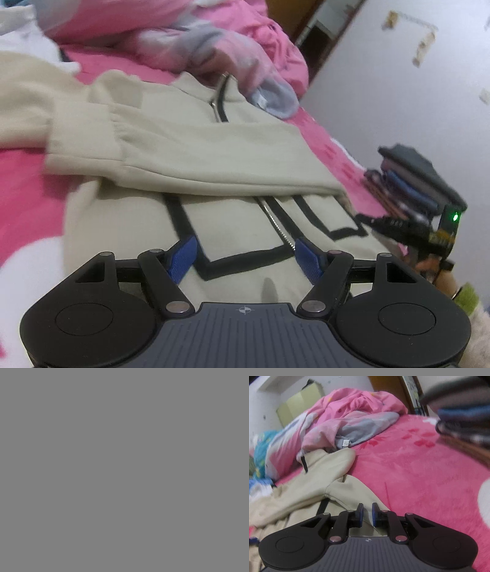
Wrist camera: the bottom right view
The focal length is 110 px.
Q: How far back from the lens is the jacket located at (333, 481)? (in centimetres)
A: approx. 18.4 centimetres
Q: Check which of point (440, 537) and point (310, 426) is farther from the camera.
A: point (310, 426)
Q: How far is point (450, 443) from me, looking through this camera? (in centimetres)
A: approx. 20.9 centimetres
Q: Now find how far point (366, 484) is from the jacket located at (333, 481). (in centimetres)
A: approx. 5.8 centimetres
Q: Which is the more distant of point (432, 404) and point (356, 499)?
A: point (432, 404)
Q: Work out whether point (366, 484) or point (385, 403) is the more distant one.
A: point (385, 403)
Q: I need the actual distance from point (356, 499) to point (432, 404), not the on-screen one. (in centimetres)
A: approx. 24.5 centimetres
